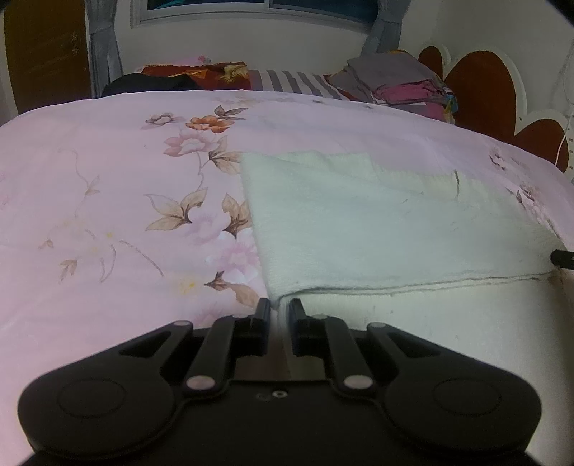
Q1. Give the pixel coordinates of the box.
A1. Box not found.

Q2. Give the pixel coordinates of a striped cloth.
A2. (x=294, y=80)

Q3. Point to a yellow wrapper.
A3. Yellow wrapper not visible.

Q4. Locate the pink floral bedspread with one point.
A4. (x=107, y=201)

